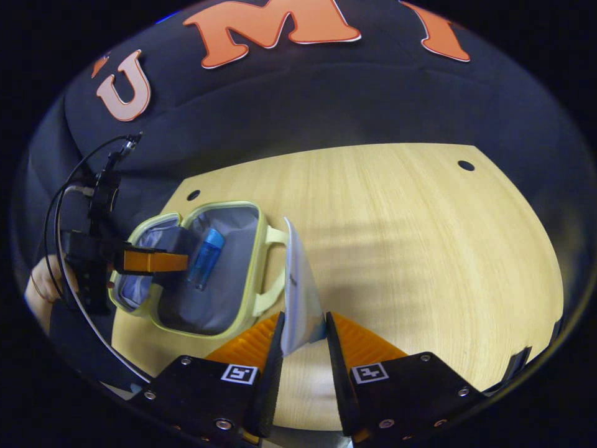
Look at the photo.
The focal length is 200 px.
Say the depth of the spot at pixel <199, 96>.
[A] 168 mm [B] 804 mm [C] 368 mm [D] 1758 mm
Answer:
C
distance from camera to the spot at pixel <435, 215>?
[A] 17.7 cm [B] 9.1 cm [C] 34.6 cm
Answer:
C
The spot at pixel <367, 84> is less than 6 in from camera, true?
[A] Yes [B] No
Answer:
B
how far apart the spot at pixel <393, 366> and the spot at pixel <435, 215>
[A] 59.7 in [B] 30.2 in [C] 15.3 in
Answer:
C
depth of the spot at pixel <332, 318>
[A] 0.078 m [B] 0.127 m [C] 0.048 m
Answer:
B
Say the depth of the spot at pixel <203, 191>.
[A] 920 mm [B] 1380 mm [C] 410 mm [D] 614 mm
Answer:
D
